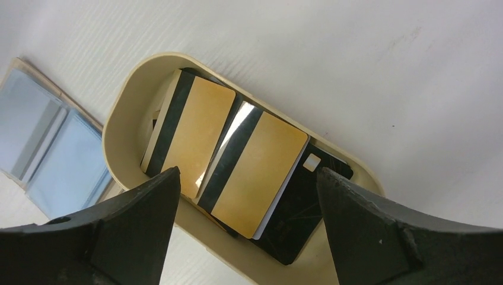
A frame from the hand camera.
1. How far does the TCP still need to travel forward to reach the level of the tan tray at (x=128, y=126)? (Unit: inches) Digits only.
2.1
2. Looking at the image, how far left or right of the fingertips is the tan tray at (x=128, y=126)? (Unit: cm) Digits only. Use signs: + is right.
-9.2
